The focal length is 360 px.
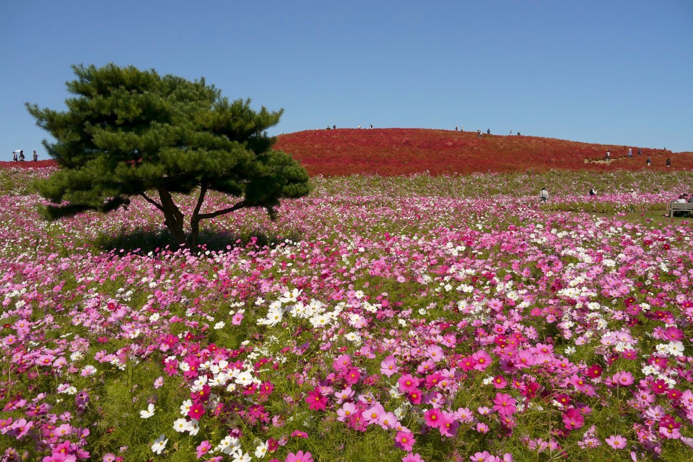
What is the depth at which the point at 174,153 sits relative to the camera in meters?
7.48

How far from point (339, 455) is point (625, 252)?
216 inches

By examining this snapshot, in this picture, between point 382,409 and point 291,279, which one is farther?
point 291,279

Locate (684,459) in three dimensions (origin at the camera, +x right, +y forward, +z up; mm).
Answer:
(1999, 2107, -1353)

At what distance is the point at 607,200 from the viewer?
16.2m

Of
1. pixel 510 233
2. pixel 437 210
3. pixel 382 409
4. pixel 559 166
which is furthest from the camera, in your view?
pixel 559 166

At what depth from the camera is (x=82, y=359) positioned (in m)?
3.21

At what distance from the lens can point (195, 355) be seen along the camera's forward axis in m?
2.67

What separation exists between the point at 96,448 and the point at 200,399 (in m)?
0.82

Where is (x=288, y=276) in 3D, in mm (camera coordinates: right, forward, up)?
(-873, 5391, -689)

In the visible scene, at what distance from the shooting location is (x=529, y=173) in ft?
89.9

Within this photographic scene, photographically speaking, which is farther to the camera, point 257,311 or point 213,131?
point 213,131

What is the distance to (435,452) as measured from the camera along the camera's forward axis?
2178 millimetres

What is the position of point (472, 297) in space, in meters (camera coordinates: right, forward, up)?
(1.52, 4.27, -0.80)

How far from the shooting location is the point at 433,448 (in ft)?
7.29

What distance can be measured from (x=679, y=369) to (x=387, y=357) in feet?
7.17

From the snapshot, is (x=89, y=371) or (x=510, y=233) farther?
(x=510, y=233)

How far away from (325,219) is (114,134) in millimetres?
6664

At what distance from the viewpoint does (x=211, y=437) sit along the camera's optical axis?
2.30 metres

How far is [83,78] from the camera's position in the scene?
7.79m

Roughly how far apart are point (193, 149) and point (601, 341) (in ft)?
26.6

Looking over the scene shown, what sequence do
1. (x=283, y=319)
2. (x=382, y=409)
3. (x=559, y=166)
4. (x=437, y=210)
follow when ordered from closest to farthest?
(x=382, y=409) < (x=283, y=319) < (x=437, y=210) < (x=559, y=166)

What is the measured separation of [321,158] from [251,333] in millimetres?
32178
